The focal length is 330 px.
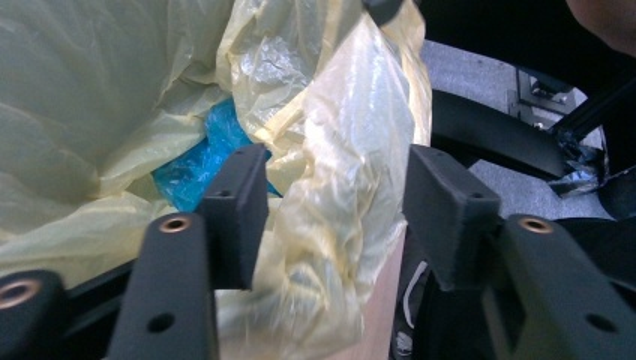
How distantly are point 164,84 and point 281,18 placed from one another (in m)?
0.122

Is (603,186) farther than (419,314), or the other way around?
(603,186)

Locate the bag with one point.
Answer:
(330,186)

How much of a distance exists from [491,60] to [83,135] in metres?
1.907

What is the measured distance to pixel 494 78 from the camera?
1.625 meters

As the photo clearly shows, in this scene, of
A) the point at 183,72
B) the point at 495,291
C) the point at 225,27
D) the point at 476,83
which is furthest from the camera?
the point at 476,83

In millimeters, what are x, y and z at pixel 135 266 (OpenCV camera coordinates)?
(-35, 17, 62)

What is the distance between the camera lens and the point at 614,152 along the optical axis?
1346 millimetres

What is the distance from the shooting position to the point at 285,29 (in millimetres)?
235

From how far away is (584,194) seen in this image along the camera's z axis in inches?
57.24

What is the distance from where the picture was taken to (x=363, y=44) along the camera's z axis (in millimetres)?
159

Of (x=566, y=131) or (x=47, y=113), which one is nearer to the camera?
(x=47, y=113)

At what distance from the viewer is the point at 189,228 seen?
0.239ft

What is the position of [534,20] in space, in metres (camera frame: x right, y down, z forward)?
(0.881, -0.649, 1.311)

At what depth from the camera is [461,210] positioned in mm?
77

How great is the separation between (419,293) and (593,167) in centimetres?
145.4

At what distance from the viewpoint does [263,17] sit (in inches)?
9.03

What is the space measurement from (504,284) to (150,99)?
296mm
